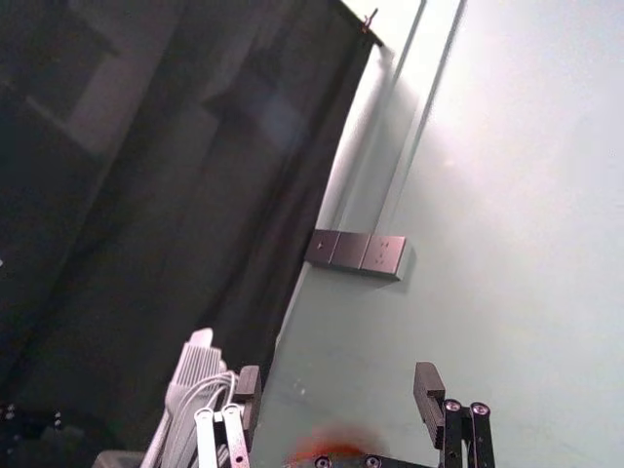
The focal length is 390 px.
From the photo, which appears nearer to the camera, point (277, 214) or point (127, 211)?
point (127, 211)

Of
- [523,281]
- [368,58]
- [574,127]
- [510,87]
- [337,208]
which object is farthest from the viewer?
[368,58]

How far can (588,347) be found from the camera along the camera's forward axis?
0.582 m

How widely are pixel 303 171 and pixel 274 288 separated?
1.012 feet

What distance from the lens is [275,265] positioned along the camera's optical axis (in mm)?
952

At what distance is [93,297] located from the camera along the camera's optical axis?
746 mm

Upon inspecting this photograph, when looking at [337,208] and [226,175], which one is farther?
[337,208]

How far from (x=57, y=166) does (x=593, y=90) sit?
1.017 meters

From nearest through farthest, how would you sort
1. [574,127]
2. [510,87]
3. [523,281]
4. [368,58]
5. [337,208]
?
1. [523,281]
2. [574,127]
3. [510,87]
4. [337,208]
5. [368,58]

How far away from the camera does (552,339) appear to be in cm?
61.5

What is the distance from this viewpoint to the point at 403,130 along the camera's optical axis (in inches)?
38.81

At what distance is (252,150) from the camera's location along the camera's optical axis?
0.918 meters

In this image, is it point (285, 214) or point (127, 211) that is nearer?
point (127, 211)

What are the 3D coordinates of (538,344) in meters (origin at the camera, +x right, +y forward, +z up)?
(0.372, 0.623, -0.180)

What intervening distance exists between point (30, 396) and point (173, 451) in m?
0.618

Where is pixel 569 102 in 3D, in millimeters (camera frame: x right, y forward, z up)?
(508, 748, 260)

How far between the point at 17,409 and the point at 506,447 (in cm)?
64.5

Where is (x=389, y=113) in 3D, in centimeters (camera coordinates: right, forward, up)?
(21.1, 103.8, 32.9)

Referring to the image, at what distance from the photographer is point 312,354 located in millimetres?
881

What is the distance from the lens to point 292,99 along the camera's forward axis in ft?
3.184

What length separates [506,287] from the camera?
0.688 metres

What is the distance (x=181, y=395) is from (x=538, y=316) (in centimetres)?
60.2

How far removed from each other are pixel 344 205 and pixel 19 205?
0.693 m
